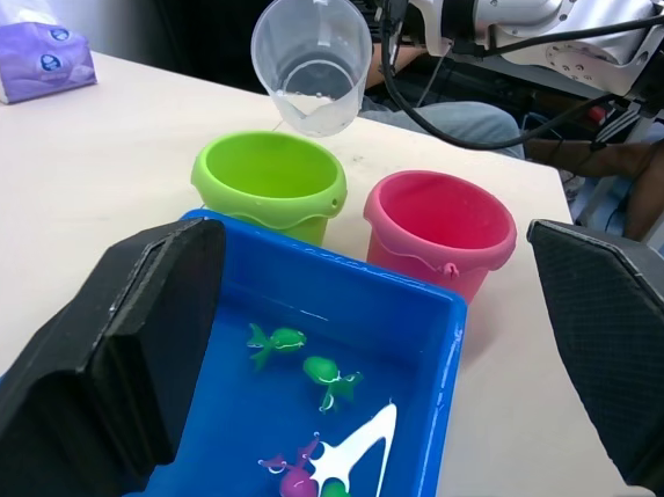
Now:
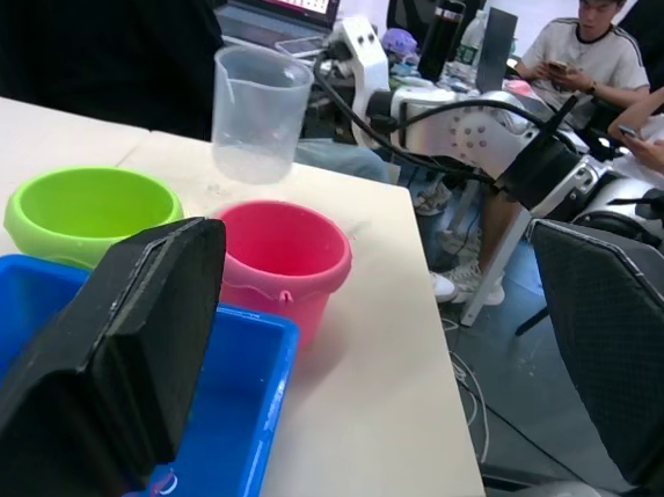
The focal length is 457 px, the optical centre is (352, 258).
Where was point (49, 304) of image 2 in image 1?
[228, 257]
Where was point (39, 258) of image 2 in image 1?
[224, 214]
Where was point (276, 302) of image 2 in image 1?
[440, 275]
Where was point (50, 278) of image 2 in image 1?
[232, 233]
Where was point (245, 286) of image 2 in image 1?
[408, 255]
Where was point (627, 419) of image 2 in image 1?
on the gripper
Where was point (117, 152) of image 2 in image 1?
[271, 120]
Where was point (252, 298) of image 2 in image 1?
[414, 268]
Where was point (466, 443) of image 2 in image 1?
hidden
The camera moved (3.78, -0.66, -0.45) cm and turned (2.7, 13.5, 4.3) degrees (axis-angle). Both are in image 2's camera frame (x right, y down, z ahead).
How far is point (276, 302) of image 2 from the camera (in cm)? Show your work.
In image 1: (440, 275)
Lens distortion: small
With the camera's turn undone = (440, 275) rotated by (-2.7, -13.5, -4.3) degrees = (333, 294)
Parallax in x = 333 - 276 = 57 px
Pixels from centre = 333 - 352 = -19 px
Depth = (focal length · move right - pixels from centre · move ahead) / parallax = (457 · 3.78 - (-19) · (-0.45)) / 57 = (1727.46 - 8.55) / 57 = 1718.91 / 57 = 30.2 cm
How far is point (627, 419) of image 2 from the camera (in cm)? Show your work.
In image 1: it moves with the camera, so can't triangulate
Estimated depth ≈ 6.9 cm
